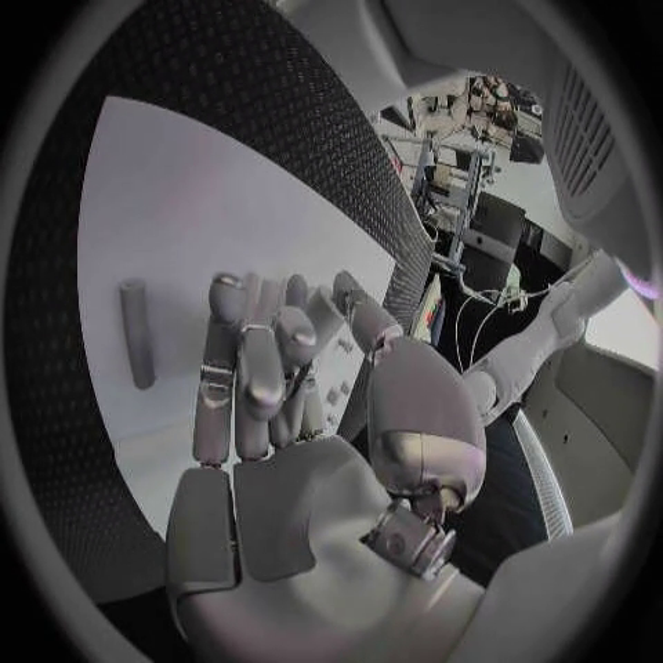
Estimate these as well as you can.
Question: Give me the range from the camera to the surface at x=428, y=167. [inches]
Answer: 36.8

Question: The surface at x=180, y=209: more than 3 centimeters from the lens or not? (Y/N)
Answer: Y

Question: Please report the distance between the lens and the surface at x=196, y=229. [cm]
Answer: 8.8

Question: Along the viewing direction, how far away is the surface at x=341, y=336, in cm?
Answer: 25.2

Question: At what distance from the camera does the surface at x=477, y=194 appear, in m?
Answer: 0.836

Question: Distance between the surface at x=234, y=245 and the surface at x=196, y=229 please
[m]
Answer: 0.027

